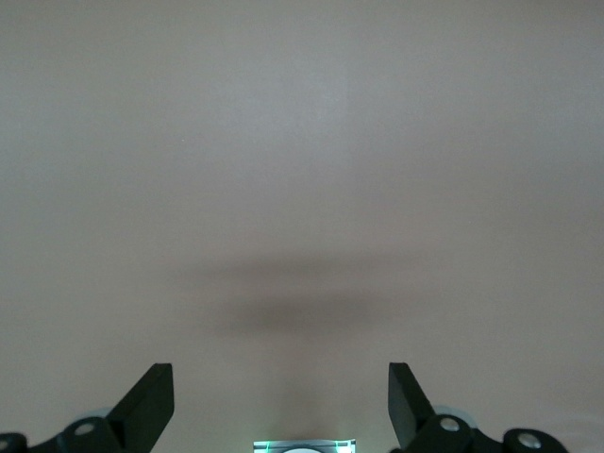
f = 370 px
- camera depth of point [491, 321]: 655mm.
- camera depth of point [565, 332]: 659mm.
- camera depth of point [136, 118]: 589mm.
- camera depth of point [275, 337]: 655mm.
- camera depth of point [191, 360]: 661mm.
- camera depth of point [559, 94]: 590mm.
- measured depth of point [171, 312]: 646mm.
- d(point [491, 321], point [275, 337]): 390mm.
